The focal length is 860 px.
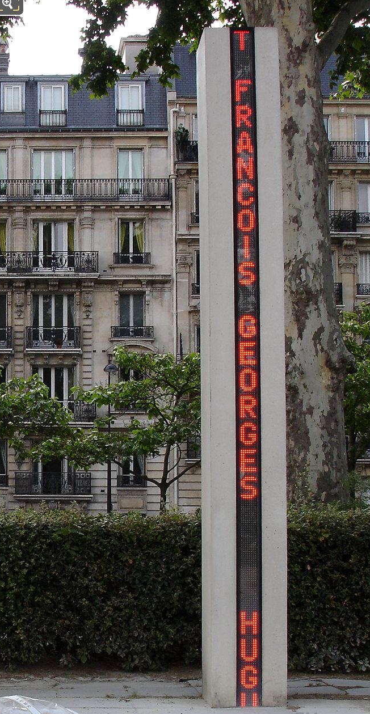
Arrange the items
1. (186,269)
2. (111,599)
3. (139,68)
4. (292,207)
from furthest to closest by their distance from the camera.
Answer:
(186,269) → (139,68) → (292,207) → (111,599)

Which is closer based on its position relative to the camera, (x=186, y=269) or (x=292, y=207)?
(x=292, y=207)

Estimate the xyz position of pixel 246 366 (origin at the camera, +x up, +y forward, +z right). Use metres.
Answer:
(-0.08, 7.57, 0.53)

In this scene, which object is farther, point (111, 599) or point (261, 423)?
point (111, 599)

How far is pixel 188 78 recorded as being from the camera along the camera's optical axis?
39515mm

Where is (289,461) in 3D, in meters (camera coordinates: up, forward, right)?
(-1.45, 11.95, 1.45)

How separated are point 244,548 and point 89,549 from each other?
2252mm

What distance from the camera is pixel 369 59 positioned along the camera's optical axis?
16.6m

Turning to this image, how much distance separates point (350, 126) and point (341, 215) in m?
4.43

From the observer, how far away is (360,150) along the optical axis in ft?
133

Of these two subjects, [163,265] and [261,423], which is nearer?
[261,423]

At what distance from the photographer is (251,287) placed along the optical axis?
762cm

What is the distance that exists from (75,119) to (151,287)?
8773 millimetres

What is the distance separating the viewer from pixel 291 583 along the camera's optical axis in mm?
9125

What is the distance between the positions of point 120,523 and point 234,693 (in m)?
2.44

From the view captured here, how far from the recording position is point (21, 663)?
29.8ft

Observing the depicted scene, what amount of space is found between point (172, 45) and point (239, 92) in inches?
401

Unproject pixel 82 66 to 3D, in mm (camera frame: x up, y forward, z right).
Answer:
(5614, 16695, -1990)

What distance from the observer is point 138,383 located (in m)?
26.2

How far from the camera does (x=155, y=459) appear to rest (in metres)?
38.2

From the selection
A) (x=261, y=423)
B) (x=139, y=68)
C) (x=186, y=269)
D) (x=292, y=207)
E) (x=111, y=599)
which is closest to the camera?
(x=261, y=423)

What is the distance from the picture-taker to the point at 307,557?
916cm

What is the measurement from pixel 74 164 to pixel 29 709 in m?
36.1
